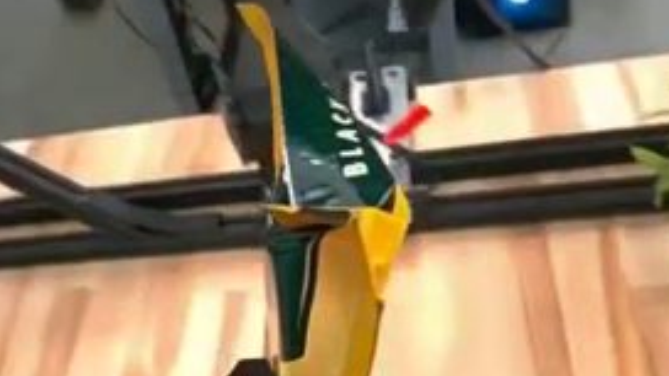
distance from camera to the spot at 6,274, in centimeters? 66.8cm, roughly.
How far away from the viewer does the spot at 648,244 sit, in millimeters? I'd say 580mm.
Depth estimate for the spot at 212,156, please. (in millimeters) 737mm from the camera.
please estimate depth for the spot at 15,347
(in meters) Depth: 0.598m.
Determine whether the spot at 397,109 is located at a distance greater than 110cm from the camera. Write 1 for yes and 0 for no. 0
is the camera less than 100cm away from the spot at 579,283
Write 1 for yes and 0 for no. 1
